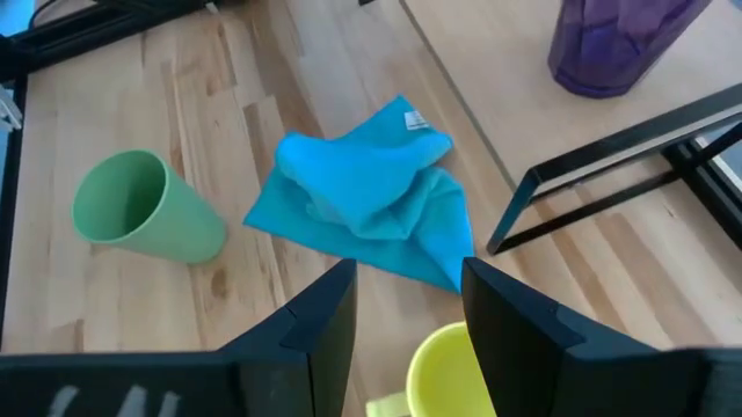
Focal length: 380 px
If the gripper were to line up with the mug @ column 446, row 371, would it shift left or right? right
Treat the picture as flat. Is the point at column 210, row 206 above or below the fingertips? above
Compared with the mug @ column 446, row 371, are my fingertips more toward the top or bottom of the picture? top
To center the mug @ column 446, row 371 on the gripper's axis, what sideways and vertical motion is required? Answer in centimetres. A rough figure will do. right: 4; down: 15
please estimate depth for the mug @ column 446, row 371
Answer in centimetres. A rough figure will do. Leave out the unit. 28
